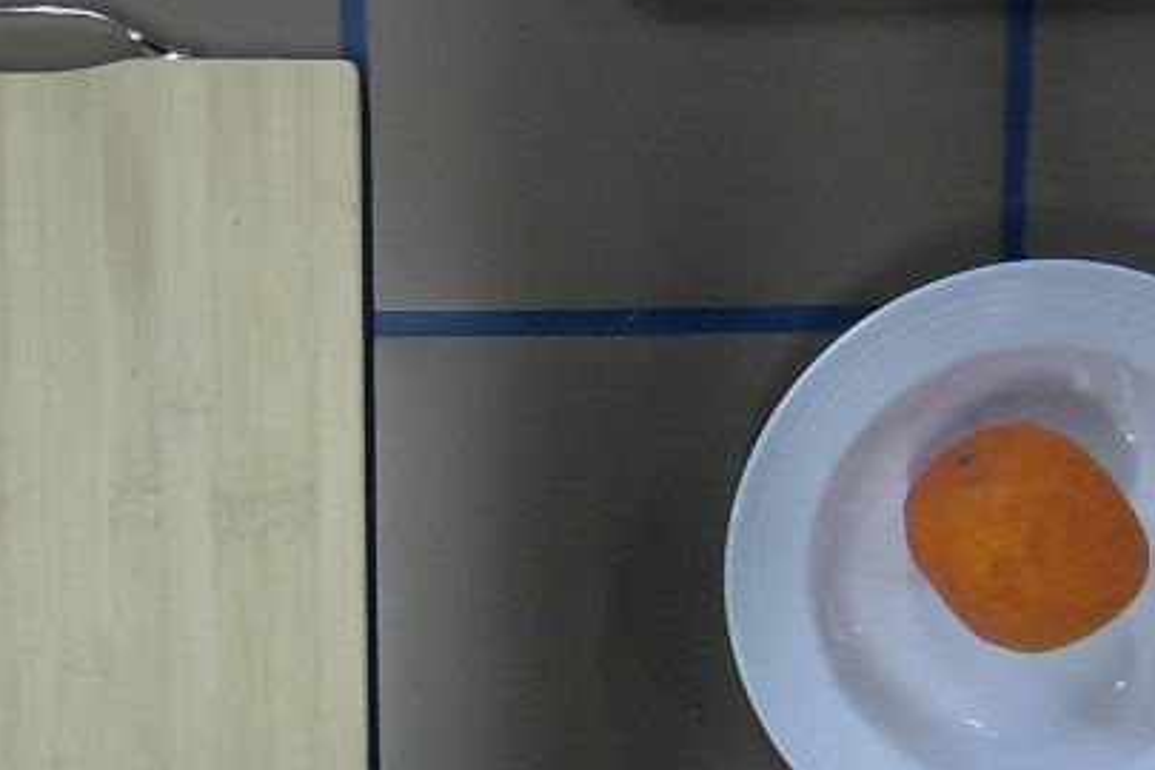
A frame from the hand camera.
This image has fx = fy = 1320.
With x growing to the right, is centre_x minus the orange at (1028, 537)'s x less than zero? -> Yes
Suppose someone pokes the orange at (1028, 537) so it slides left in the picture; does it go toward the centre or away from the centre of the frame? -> Toward the centre
